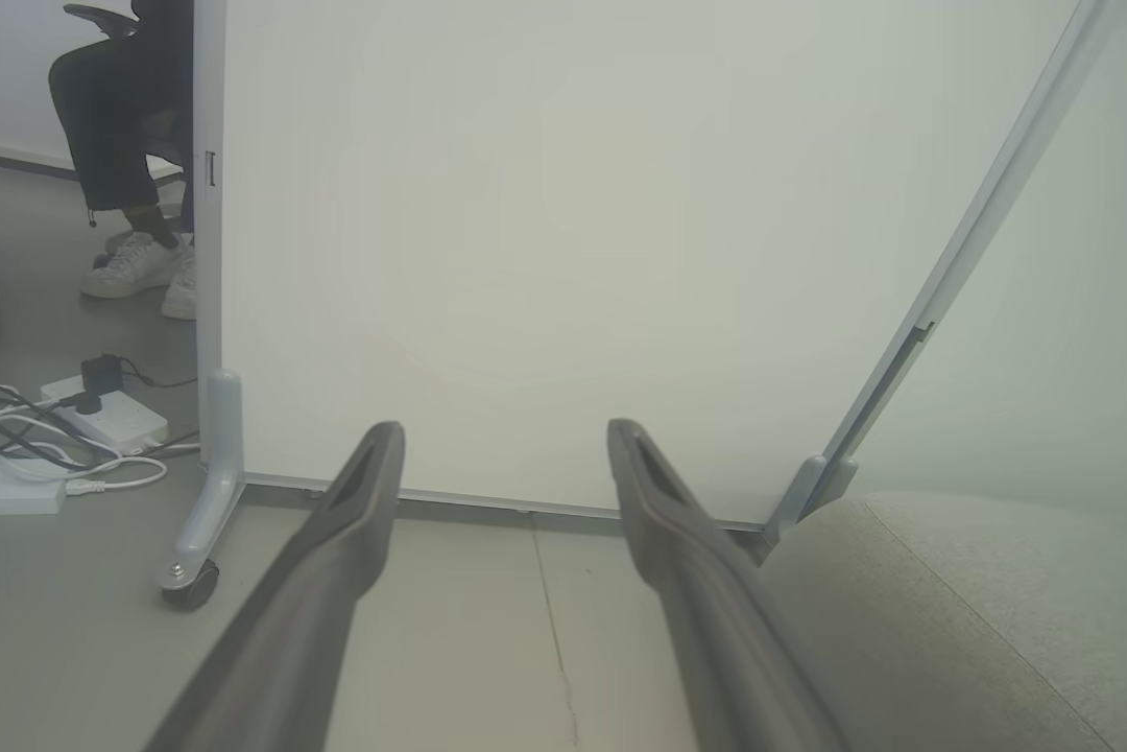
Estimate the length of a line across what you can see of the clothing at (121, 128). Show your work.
Physical size ≈ 39.7 cm
Edge pixels: (121, 40), (121, 208)
Size in pixels = 208 − 40 = 168 px
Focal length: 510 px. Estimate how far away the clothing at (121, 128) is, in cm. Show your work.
Distance from the camera = focal length × physical size ÷ size in pixels = 510 × 39.7 ÷ 168 = 120.5 cm
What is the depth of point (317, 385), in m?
0.691
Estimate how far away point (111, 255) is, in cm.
130.9
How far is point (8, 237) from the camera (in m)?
1.459
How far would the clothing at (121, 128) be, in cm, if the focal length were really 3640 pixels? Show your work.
Distance from the camera = focal length × physical size ÷ size in pixels = 3640 × 39.7 ÷ 168 = 860.2 cm
